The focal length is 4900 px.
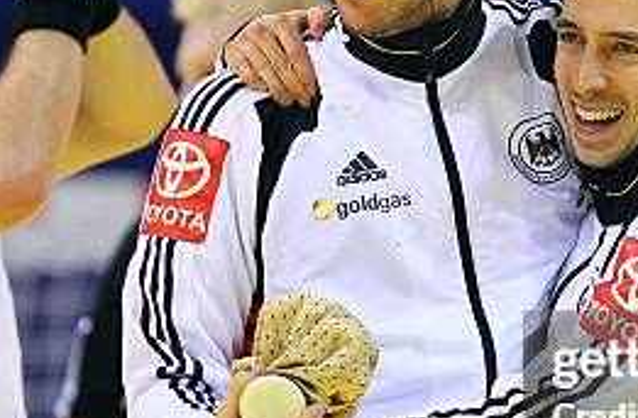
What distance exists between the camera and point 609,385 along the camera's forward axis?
7318mm

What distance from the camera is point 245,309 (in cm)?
767

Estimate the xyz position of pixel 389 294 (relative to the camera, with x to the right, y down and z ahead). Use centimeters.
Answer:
(11, 13, 756)

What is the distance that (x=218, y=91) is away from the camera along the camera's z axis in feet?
25.7

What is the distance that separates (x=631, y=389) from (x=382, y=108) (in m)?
0.71

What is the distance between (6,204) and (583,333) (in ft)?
4.81

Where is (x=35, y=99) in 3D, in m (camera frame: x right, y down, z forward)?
(-0.50, -0.19, 8.61)

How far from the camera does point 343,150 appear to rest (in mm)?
7692

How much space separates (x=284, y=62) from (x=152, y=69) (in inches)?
78.6

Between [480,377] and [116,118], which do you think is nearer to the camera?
[480,377]

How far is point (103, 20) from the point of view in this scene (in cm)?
948

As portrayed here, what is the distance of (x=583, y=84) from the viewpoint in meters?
7.55

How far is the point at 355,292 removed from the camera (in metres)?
7.55

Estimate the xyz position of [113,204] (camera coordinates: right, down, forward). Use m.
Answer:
(-0.67, -0.02, 15.98)

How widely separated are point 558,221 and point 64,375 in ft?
28.7

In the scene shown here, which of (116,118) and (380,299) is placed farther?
(116,118)

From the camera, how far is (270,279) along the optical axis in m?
7.62

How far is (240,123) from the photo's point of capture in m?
7.70

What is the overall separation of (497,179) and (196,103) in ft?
1.63

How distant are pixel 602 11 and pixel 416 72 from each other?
38cm
